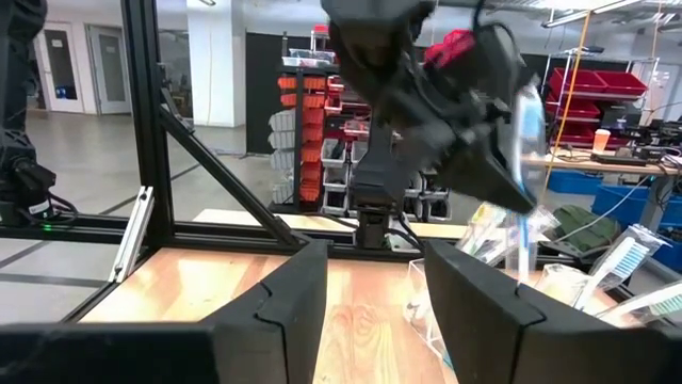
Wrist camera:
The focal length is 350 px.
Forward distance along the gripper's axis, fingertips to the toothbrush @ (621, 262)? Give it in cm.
13.0 cm

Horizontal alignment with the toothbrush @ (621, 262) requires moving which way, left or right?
right

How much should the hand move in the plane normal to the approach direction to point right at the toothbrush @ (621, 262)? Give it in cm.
20.3 cm right / 8.5 cm down

